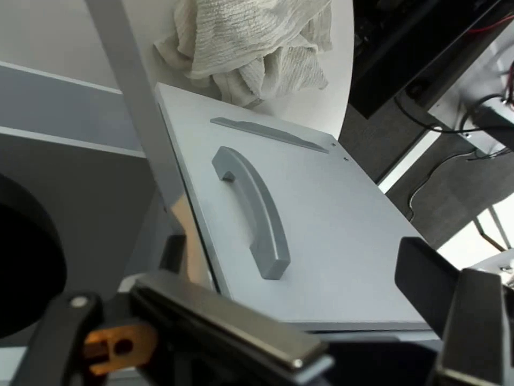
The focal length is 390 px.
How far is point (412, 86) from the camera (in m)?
1.498
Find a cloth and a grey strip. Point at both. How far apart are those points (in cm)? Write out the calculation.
Cloth: pixel (246, 43), depth ≈ 41.5 cm
Grey strip: pixel (246, 126), depth ≈ 43.2 cm
Offset across the image ≈ 8.5 cm
Depth offset = 43.2 − 41.5 = 1.7 cm
Distance = √(offset across the image² + depth offset²) = √(8.5² + 1.7²) = 8.7 cm
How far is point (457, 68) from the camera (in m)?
1.376
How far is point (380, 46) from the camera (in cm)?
118.0
